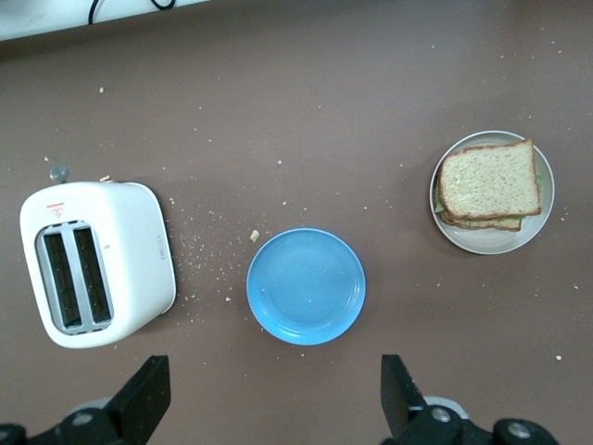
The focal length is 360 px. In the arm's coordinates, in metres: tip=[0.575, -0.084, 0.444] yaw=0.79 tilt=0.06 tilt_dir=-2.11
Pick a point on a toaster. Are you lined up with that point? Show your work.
Toaster: pixel (95, 243)
Spot straight below the gripper: (309, 236)
Gap right in the image: about -0.271 m
Gap up in the image: about 0.013 m
Image right, in the arm's axes = (cos(yaw), sin(yaw)) = (cos(0.79), sin(0.79)) = (0.704, 0.710)
Image up, in the arm's axes = (-sin(yaw), cos(yaw)) = (-0.710, 0.704)
Move = gap right * image right + gap up * image up = -0.271 * (0.704, 0.710) + 0.013 * (-0.710, 0.704) = (-0.200, -0.183) m
Goal = tip + move = (0.575, -0.084) + (-0.200, -0.183) = (0.375, -0.267) m
Distance to move = sqrt((-0.200)^2 + (-0.183)^2) = 0.271 m
Lined up (within 0.02 m)? 0.271 >= 0.02, so no
